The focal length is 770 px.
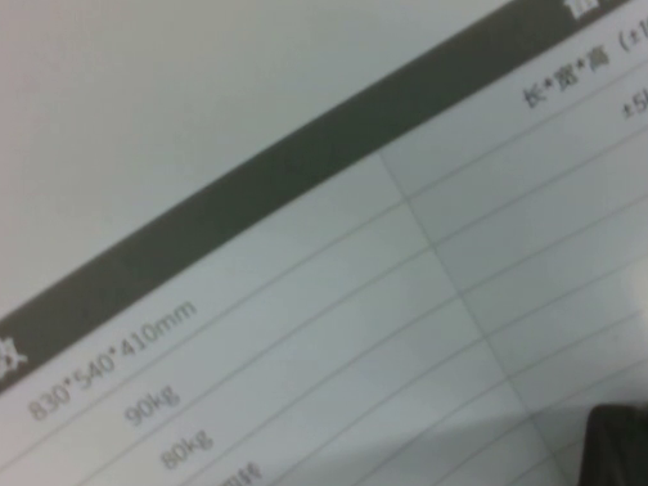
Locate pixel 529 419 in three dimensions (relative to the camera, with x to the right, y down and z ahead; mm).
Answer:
(31, 27, 116)

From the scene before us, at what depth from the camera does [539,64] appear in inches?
4.25

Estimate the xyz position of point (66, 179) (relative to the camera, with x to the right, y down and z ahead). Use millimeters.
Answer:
(-34, -8, 105)

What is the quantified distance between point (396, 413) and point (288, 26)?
0.187ft

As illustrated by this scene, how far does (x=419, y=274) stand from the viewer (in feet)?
0.37

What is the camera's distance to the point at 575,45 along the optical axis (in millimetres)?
108

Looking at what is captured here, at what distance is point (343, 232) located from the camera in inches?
4.25

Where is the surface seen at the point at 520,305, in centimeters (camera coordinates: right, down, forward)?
(2.9, 0.9, 11.5)

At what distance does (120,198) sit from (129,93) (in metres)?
0.01

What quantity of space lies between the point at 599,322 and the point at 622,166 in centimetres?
2.3

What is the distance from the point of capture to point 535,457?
0.370 ft

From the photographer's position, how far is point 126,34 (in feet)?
0.34

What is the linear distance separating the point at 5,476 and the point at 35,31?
0.06 metres

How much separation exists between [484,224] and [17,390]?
69 millimetres

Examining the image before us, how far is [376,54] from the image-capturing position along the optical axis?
107 millimetres

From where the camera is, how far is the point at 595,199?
0.377ft

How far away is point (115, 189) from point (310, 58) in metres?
0.03

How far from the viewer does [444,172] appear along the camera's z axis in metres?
0.11
